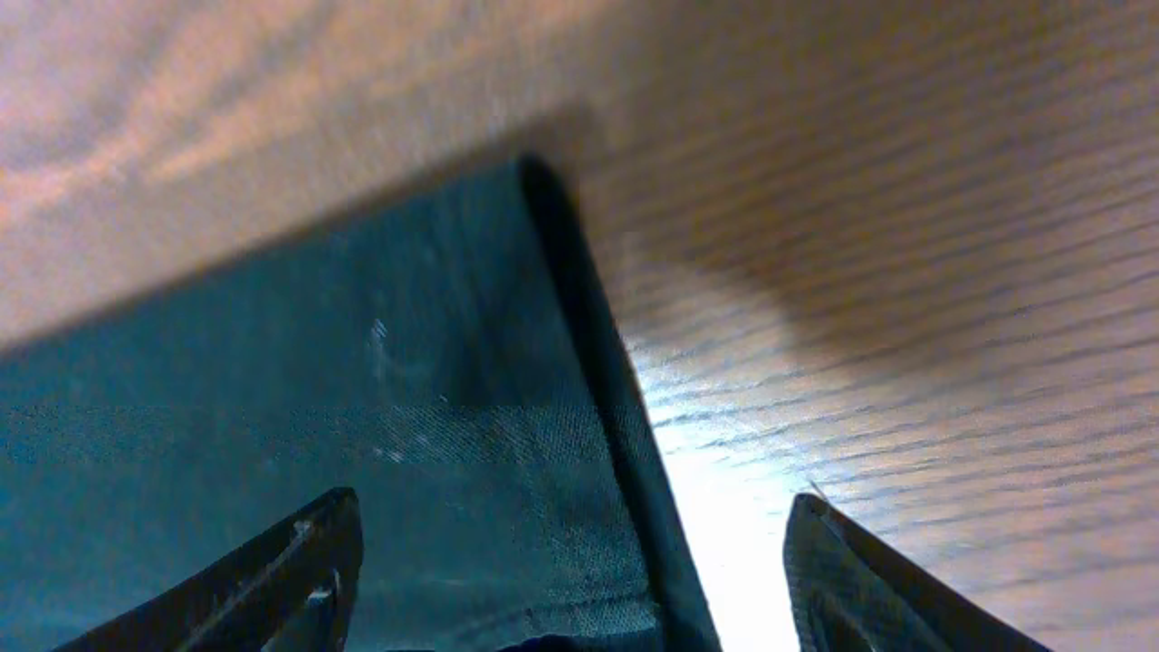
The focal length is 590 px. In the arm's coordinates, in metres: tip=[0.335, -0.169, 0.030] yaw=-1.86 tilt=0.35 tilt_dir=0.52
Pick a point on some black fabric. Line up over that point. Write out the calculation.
Black fabric: at (392, 363)
Where the gripper would land: (622, 440)
Error right in the picture ≈ -0.060 m
Error up in the picture ≈ 0.015 m
Picture right, in the arm's axes = (cos(yaw), sin(yaw)) = (cos(-1.86), sin(-1.86)) = (-0.285, -0.958)
Picture up, in the arm's axes = (-sin(yaw), cos(yaw)) = (0.958, -0.285)
Move = error right · picture right + error up · picture up = -0.060 · (-0.285, -0.958) + 0.015 · (0.958, -0.285) = (0.031, 0.053) m
New position = tip + move = (0.335, -0.169) + (0.031, 0.053) = (0.366, -0.116) m
Length of the move = √(0.031² + 0.053²) = 0.061 m
Lined up before the move (within 0.02 m)? 0.061 ≥ 0.02, so no
